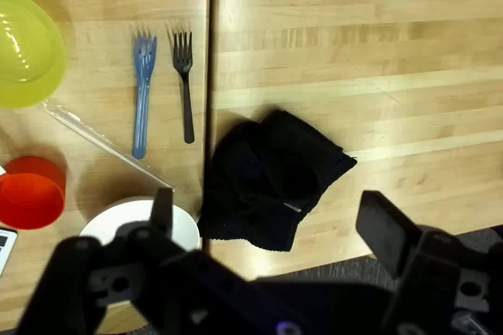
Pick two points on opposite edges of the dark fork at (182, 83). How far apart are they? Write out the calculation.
Real size ≈ 14.8 cm
Edge pixels: (181, 33), (184, 141)
Apparent size = √((184 - 181)² + (141 - 33)²) = 108 px
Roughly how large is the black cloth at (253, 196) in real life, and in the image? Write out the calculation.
Real size ≈ 22.8 cm
Edge pixels: (221, 239), (309, 125)
Apparent size = √((309 - 221)² + (239 - 125)²) = 144 px
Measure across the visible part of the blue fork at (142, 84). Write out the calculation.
Real size ≈ 16.7 cm
Edge pixels: (137, 158), (146, 35)
Apparent size = √((146 - 137)² + (158 - 35)²) = 123 px
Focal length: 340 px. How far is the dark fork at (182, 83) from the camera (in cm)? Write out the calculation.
Distance = focal length × real size / apparent size = 340 × 14.8 / 108 = 46.6 cm
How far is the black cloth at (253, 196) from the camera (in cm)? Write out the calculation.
Distance = focal length × real size / apparent size = 340 × 22.8 / 144 = 53.8 cm
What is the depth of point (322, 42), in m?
0.48
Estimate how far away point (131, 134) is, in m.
0.47
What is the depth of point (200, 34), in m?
0.43
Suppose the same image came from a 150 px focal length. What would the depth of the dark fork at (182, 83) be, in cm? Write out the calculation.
Distance = focal length × real size / apparent size = 150 × 14.8 / 108 = 20.6 cm
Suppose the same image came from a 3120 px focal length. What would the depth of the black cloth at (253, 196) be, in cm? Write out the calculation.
Distance = focal length × real size / apparent size = 3120 × 22.8 / 144 = 494.0 cm
